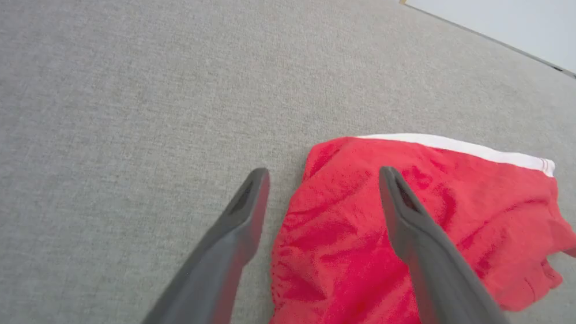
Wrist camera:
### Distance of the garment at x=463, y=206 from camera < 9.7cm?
no

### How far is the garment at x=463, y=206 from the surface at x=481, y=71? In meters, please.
0.251m

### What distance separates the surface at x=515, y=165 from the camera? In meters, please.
0.239m

